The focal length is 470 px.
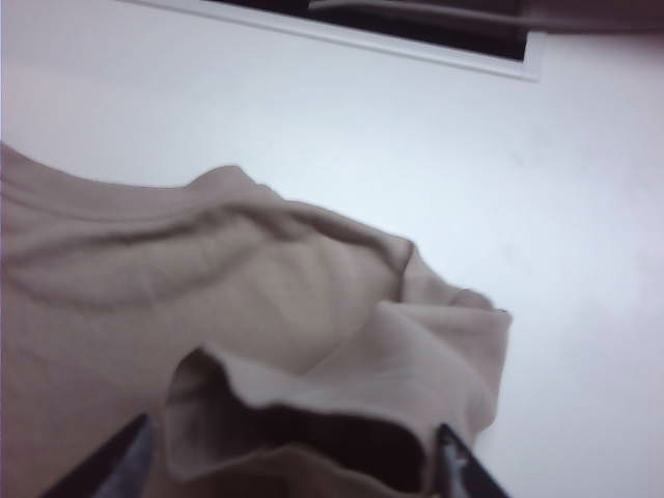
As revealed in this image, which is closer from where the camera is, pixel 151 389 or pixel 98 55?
pixel 151 389

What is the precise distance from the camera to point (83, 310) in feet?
0.92

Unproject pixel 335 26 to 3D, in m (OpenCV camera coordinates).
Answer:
(-0.002, -0.165, 0.353)

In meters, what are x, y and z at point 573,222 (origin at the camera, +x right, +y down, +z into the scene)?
(0.152, -0.016, 0.306)

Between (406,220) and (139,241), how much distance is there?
0.551 feet

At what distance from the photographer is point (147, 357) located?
0.896 feet

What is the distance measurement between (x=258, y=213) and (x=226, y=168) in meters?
0.04

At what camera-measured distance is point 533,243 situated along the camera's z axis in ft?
0.99

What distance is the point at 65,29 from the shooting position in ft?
1.15

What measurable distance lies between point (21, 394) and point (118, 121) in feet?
0.59

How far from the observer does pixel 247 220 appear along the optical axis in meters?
0.29

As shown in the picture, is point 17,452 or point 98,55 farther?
point 98,55

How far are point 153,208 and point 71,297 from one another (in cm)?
7.1

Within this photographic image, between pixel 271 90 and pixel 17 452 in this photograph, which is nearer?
pixel 17 452

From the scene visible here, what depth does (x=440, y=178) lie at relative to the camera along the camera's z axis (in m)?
0.32

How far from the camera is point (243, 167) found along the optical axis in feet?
1.03

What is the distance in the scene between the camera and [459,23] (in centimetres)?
35.2

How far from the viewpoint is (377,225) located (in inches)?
11.95

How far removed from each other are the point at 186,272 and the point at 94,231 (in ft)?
0.21

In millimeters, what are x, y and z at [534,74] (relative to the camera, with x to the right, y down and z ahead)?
(142, -125, 342)

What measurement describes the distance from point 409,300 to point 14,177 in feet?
0.86
